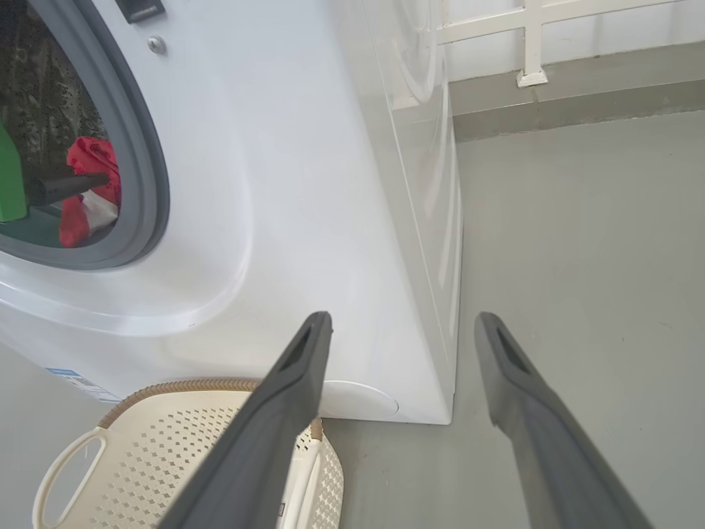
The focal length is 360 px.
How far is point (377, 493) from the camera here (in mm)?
415

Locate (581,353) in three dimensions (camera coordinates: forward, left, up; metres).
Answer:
(0.459, -0.319, -0.123)

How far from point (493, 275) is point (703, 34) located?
1.002m

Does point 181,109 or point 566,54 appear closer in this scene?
point 181,109

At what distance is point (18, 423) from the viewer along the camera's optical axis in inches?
28.12

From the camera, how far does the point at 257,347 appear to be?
37.1 centimetres

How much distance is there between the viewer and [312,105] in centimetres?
18.4

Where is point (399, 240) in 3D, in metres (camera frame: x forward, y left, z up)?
(0.238, -0.031, 0.015)

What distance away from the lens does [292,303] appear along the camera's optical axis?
12.01 inches

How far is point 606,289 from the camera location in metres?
0.520

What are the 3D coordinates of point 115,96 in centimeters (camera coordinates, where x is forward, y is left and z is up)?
(22.8, 13.7, 9.7)

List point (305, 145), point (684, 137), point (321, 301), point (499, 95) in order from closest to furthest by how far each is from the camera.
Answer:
1. point (305, 145)
2. point (321, 301)
3. point (684, 137)
4. point (499, 95)

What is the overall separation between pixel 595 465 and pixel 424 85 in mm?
368

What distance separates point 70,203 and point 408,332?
363mm

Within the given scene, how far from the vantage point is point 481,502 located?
37.0 cm

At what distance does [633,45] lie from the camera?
95.6cm

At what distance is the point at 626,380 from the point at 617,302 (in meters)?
0.134

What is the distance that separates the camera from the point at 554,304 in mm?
530

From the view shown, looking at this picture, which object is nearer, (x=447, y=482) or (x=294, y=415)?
(x=294, y=415)

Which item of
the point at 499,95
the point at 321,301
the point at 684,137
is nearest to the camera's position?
the point at 321,301

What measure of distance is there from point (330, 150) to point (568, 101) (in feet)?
3.030

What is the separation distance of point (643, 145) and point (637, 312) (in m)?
0.500

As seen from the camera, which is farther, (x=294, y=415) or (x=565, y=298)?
(x=565, y=298)
